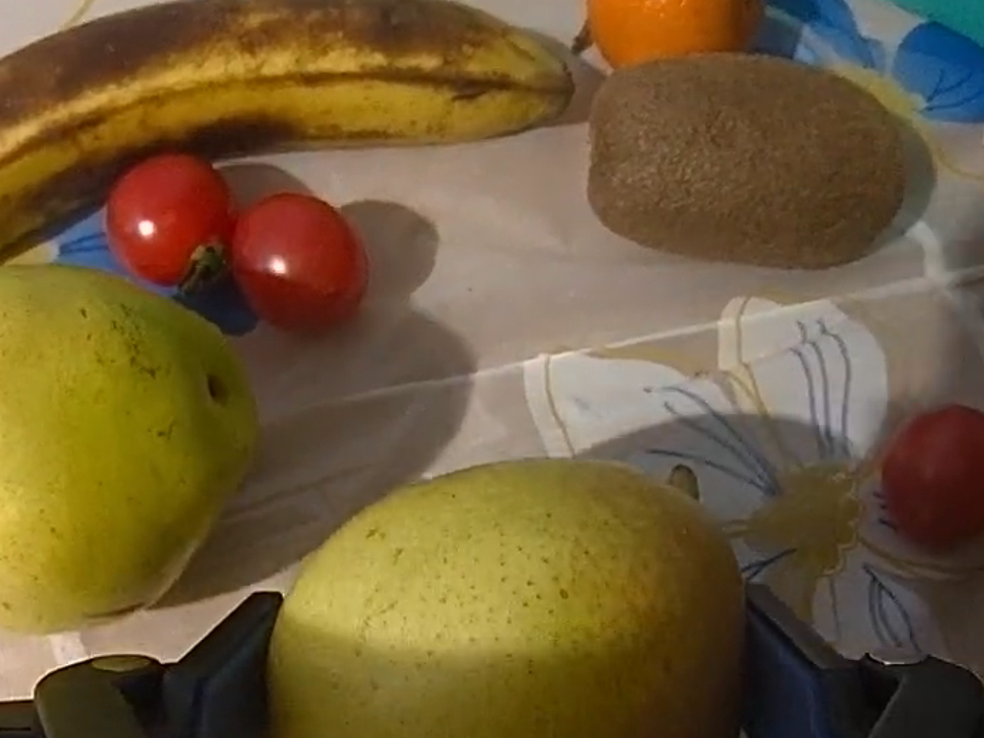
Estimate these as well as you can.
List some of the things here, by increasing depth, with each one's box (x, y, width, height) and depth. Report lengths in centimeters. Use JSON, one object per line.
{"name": "red cherry tomato", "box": [232, 192, 136, 141], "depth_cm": 19.5}
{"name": "red cherry tomato", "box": [105, 152, 130, 135], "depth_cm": 19.7}
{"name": "brown kiwi", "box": [587, 54, 319, 215], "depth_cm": 20.1}

